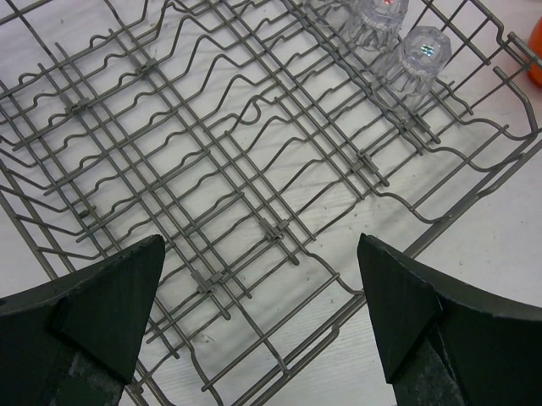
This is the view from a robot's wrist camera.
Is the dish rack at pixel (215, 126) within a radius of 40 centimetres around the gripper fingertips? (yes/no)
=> Yes.
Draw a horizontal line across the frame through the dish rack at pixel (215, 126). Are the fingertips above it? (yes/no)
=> No.
